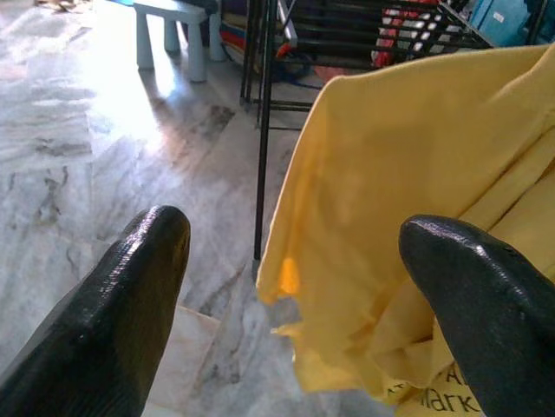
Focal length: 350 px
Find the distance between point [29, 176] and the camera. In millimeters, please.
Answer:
around 1003 millimeters
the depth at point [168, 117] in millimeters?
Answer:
around 1277 millimeters
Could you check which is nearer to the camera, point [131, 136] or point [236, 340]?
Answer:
point [236, 340]
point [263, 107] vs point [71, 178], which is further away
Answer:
point [71, 178]
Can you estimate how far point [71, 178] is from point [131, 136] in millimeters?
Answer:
around 244 millimeters
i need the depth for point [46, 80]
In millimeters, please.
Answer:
around 1330 millimeters
